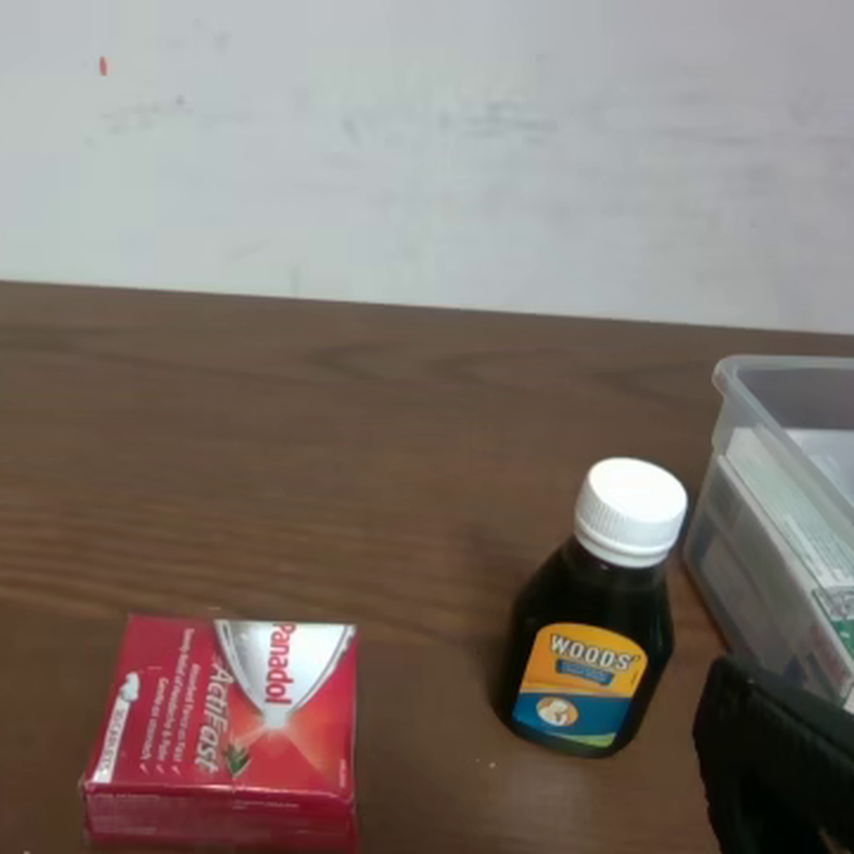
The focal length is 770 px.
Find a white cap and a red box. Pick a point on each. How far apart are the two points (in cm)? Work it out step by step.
White cap: at (632, 501), depth: about 22.9 cm
Red box: at (221, 769), depth: about 23.8 cm
Gap across the image: about 14.9 cm
Depth gap = 23.8 - 22.9 = 0.9 cm
Distance = sqrt(gap across the image^2 + depth gap^2) = sqrt(14.9^2 + 0.9^2) = 14.9 cm
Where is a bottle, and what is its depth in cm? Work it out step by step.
Position in the image: (589, 632)
Opposite edges: (530, 582), (670, 628)
Size in the image = sqrt((670 - 530)^2 + (628 - 582)^2) = 147 px
Real size: about 4.6 cm
Depth = focal length * real size / size in the image = 770 * 4.6 / 147 = 24.1 cm
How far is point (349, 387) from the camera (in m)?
0.506
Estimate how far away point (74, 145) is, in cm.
57.6
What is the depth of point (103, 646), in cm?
31.8
